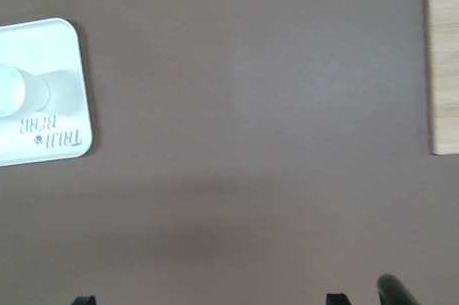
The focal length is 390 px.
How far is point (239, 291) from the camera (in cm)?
62.8
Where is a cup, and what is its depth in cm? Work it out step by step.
Location: (6, 90)
Edge pixels: (12, 66), (12, 115)
Size in the image = 115 - 66 = 49 px
Physical size ≈ 7.2 cm
Depth = focal length × physical size / size in the image = 390 × 7.2 / 49 = 57.3 cm
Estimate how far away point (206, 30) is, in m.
0.595
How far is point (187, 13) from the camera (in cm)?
59.5
